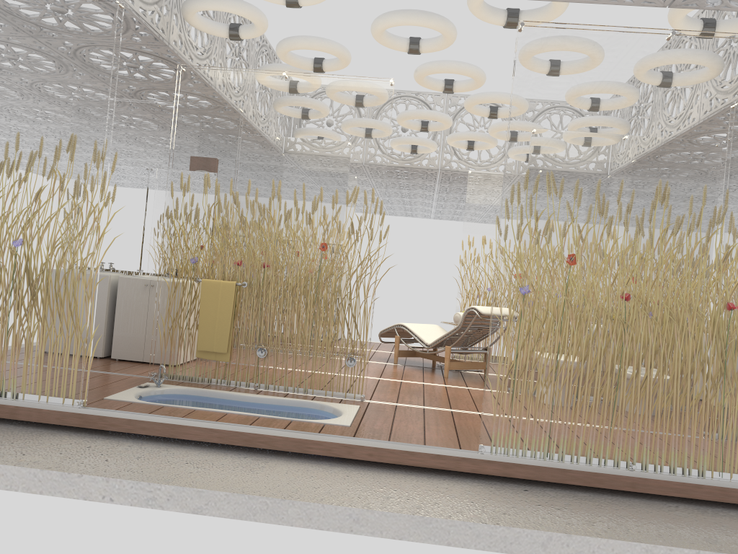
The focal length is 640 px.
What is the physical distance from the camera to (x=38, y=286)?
406cm

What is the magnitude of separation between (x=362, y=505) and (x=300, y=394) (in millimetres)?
2005

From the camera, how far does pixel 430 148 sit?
9448mm

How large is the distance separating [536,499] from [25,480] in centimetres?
276

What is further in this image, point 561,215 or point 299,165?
point 299,165

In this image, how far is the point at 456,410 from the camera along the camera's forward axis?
5.13 m

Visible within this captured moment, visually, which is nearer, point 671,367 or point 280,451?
point 671,367

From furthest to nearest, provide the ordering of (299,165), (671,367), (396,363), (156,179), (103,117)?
(396,363), (156,179), (299,165), (103,117), (671,367)

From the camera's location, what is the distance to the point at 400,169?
407 inches

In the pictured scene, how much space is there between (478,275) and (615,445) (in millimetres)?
5124

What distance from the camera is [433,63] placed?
605 cm

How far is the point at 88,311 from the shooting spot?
159 inches

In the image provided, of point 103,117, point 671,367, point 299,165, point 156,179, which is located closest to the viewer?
point 671,367

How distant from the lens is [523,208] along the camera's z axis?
3.82 m

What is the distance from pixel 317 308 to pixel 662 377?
2593 millimetres

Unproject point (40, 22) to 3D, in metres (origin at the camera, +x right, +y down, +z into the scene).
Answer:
(-2.09, -1.62, 4.08)

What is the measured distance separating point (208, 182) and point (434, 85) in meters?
2.67

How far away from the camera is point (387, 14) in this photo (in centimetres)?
504

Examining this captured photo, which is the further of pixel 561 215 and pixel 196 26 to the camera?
pixel 196 26

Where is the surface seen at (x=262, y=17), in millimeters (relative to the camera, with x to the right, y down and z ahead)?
(-875, -2132, 5259)

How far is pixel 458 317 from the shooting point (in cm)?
690

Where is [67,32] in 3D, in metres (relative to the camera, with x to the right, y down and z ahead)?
(-1.92, -1.55, 4.06)

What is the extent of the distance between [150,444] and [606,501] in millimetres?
2749
